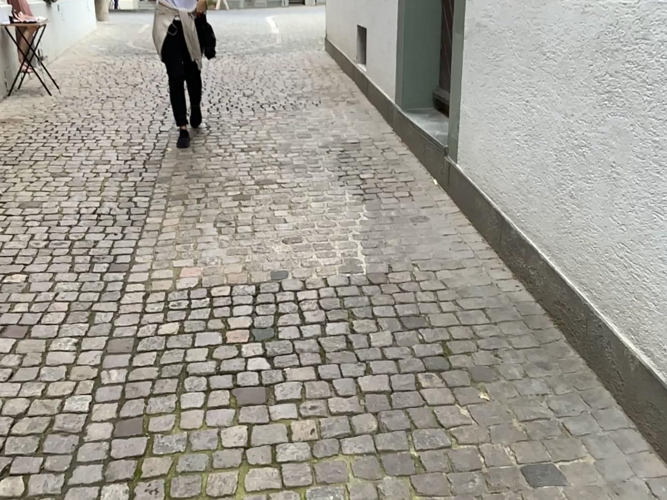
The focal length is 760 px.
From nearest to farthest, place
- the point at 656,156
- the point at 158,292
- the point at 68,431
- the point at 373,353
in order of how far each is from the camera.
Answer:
the point at 656,156 < the point at 68,431 < the point at 373,353 < the point at 158,292

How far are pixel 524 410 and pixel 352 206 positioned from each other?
6.91 ft

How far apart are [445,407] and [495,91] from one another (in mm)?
1612

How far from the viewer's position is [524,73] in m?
3.05

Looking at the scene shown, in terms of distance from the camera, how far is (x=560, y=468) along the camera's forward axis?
212cm

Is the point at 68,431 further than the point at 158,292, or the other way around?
the point at 158,292

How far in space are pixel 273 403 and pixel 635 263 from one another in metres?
1.17

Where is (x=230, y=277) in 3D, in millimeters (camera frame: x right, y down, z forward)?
(-462, 125, 3400)

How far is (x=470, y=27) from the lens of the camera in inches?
150

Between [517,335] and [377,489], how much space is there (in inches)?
39.6

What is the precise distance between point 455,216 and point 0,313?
90.4 inches

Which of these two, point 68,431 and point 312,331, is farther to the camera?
point 312,331

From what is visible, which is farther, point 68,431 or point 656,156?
point 68,431

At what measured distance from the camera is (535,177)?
118 inches

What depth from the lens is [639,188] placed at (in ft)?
7.22

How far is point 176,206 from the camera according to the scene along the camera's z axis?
434 cm

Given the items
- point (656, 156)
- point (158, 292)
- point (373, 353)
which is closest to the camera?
point (656, 156)

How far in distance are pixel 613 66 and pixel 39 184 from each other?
11.6 feet

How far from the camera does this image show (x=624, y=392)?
231 centimetres

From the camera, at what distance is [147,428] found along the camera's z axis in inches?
92.2

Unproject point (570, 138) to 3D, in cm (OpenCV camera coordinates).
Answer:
(81, -38, 264)

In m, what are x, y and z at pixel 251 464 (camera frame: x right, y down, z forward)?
(-0.23, 0.60, 2.17)

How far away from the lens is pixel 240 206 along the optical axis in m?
4.34
